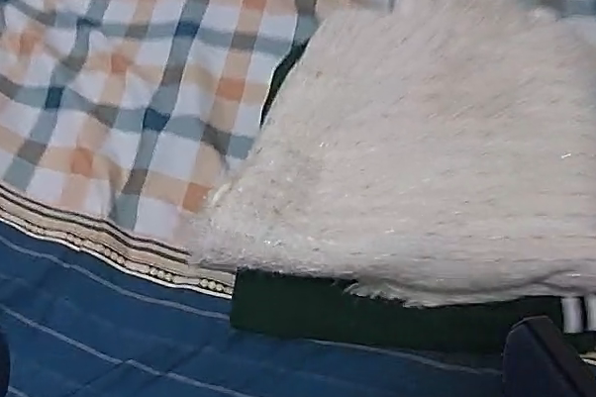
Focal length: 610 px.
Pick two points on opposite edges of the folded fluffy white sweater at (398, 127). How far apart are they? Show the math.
Physical span ~ 21.6 cm
Endpoints: (391, 10), (410, 305)
Apparent span = sqrt((410 - 391)**2 + (305 - 10)**2) = 296 px
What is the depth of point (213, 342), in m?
0.457
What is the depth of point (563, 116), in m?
0.378
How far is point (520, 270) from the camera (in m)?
0.347
